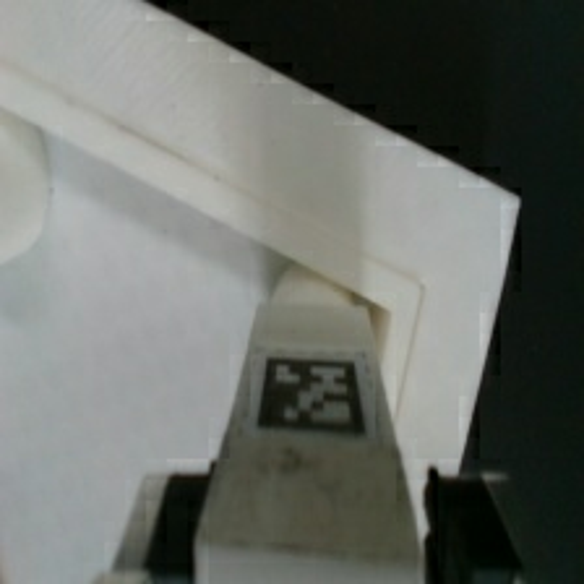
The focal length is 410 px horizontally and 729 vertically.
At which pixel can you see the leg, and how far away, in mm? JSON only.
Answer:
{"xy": [314, 392], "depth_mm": 79}

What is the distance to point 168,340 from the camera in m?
0.155

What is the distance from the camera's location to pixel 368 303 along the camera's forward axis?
127 millimetres

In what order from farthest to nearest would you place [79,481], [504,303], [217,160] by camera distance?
[79,481] > [504,303] > [217,160]

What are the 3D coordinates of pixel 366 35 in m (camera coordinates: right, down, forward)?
(0.023, -0.047, 0.137)

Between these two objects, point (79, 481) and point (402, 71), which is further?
point (79, 481)

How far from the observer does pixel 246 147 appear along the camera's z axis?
11.8 centimetres

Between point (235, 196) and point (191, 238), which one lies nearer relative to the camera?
point (235, 196)

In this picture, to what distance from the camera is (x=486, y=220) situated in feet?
0.386

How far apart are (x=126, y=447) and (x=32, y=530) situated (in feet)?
0.160

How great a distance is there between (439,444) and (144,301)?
107 millimetres

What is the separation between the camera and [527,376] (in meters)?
0.149

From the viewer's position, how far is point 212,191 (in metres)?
0.121

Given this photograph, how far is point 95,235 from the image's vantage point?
0.151 m

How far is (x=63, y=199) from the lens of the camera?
150mm

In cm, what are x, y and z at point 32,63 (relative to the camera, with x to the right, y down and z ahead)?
(-7.6, -3.6, 11.9)

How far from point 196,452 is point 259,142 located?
0.079m

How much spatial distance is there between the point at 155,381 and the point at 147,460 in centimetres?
1.9
